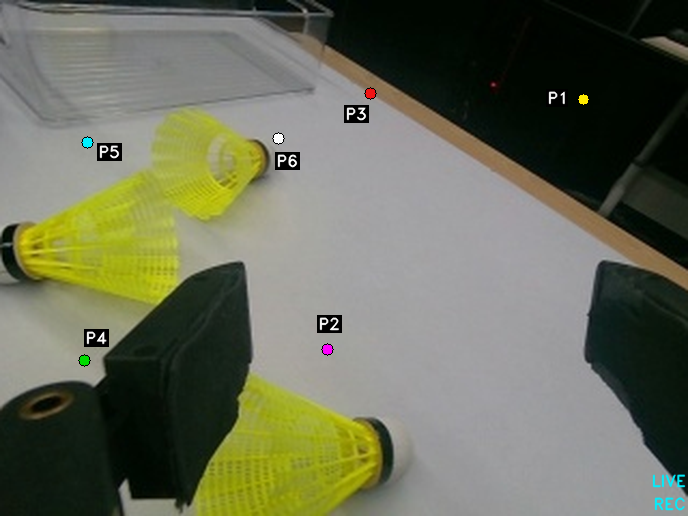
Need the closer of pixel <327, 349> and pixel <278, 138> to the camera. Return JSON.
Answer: {"result": "pixel <327, 349>"}
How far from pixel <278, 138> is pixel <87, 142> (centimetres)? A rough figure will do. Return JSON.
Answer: {"result_cm": 14}
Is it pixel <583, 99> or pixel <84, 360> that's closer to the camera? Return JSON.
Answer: {"result": "pixel <84, 360>"}
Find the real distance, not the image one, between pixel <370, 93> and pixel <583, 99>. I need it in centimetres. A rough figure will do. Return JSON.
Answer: {"result_cm": 141}
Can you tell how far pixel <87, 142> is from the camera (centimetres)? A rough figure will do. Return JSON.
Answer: {"result_cm": 32}
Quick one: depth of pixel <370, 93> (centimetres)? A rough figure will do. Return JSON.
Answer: {"result_cm": 52}
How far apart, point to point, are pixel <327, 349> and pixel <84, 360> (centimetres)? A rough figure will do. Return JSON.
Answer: {"result_cm": 11}
